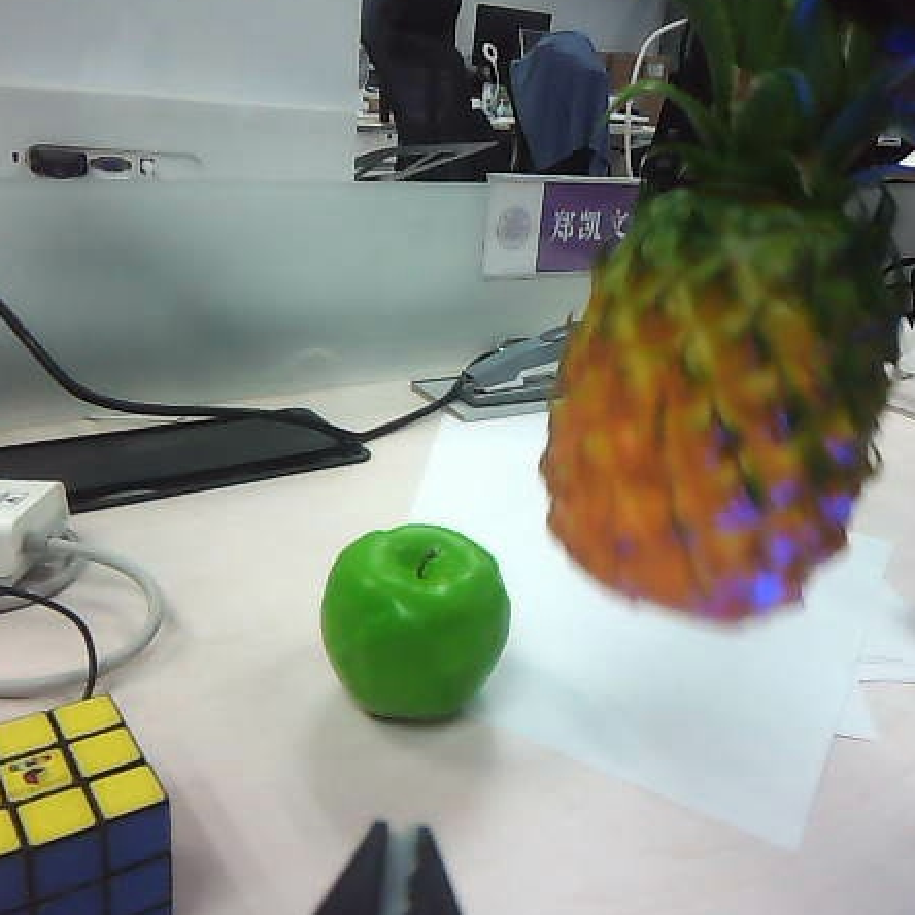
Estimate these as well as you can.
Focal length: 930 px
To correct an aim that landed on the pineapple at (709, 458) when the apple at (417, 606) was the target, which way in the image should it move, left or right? left
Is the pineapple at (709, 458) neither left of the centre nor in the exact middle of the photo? yes
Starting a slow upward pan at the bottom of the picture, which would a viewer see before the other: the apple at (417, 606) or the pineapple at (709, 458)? the apple
